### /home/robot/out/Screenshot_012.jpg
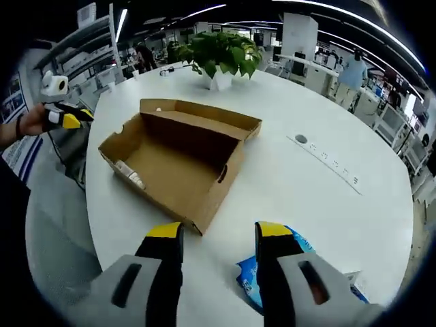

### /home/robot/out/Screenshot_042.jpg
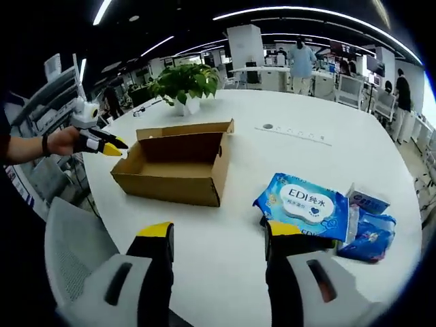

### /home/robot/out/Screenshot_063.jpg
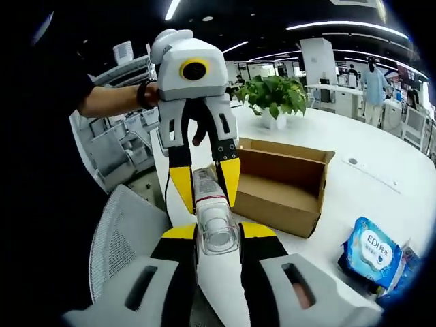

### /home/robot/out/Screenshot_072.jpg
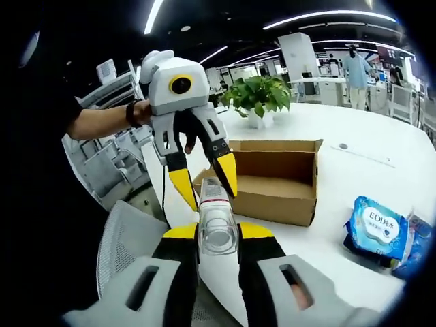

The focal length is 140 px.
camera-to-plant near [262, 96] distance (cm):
61.8
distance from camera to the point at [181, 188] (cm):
14.2
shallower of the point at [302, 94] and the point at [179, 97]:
point at [179, 97]
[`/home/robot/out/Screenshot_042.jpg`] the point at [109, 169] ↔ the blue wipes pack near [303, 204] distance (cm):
68.0
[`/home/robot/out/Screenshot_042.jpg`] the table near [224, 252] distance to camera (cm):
21.3
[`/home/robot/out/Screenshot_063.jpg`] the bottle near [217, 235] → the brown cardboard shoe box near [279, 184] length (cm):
34.7
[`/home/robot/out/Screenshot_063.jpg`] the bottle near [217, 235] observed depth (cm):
8.2
